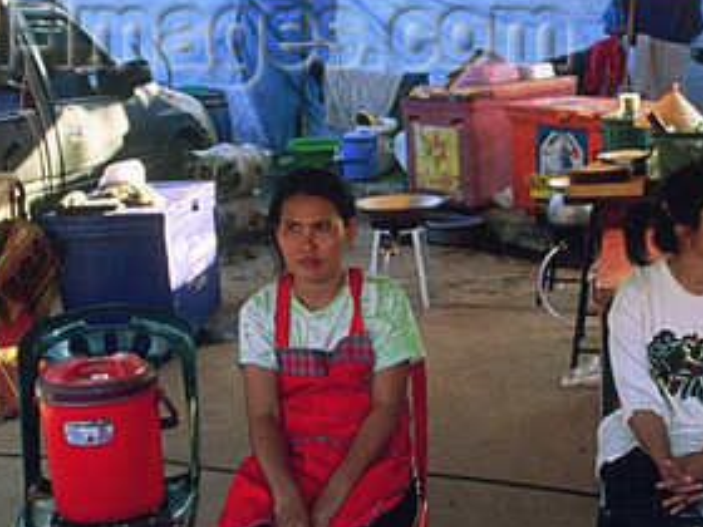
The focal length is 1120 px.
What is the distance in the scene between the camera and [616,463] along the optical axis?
3254 mm

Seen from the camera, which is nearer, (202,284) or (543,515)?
(543,515)

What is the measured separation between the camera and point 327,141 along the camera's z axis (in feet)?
36.8

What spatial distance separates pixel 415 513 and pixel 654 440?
2.40 feet

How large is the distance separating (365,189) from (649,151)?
626 centimetres

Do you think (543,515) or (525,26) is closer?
(543,515)

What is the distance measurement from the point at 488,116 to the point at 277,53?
527 centimetres

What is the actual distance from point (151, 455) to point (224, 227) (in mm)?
7001

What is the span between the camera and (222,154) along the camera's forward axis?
10.6 metres

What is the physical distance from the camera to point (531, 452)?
5.23 metres

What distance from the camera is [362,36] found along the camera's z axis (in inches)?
556

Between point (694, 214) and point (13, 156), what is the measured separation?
5.19 m

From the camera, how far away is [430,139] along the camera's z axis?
10.5 meters

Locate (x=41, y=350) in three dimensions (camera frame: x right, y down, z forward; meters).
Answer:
(-0.98, 0.29, 3.72)

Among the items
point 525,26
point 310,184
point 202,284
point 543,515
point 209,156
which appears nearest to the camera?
point 310,184

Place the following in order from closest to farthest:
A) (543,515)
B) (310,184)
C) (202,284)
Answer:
(310,184) < (543,515) < (202,284)

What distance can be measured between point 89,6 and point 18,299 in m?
9.42

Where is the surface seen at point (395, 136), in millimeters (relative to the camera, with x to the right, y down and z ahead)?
(548, -1495, 13585)

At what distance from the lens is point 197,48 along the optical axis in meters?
14.8

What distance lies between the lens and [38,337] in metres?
3.71

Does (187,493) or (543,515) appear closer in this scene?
(187,493)

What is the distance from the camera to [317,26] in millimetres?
14438

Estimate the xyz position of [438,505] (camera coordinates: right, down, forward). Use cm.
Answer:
(37, 104, 475)
